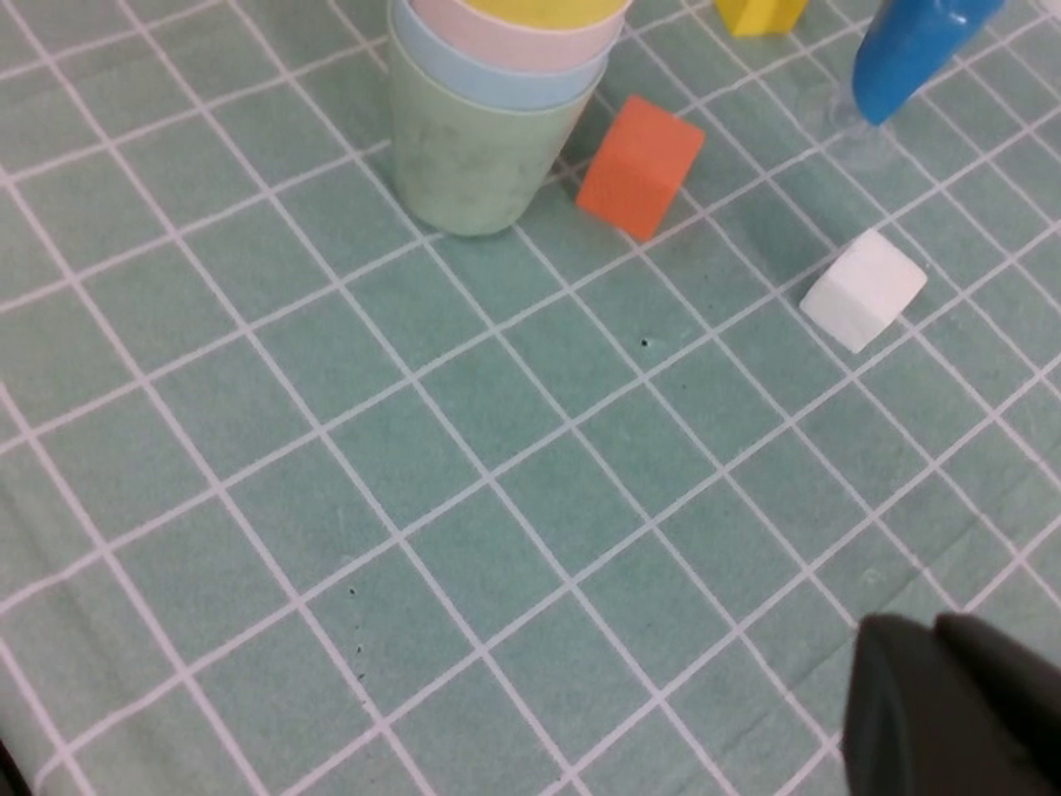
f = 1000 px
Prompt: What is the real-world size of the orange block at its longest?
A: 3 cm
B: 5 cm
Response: B: 5 cm

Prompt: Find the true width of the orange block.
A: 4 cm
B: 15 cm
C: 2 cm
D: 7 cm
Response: A: 4 cm

